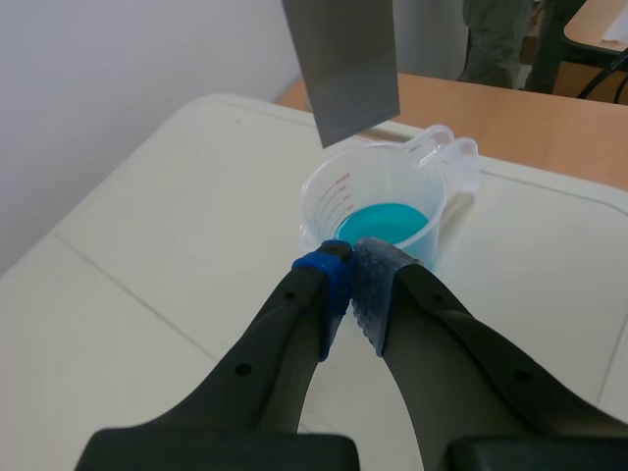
- What's the z-distance of pixel x=580, y=214 from the camera?
- 29.0 centimetres.
- Distance between pixel x=267, y=269 and pixel x=178, y=226 please
- 12.6 centimetres.
- What distance is pixel x=309, y=212 from the camera at?
- 26.2 centimetres.
- Pixel x=472, y=250 — depth?
- 29.8 centimetres.
- Which is nearer to the camera, would you say: pixel x=8, y=297 or pixel x=267, y=269?
- Pixel x=267, y=269.
- Is pixel x=178, y=226 set back farther from the camera than pixel x=166, y=40?
- Nope.
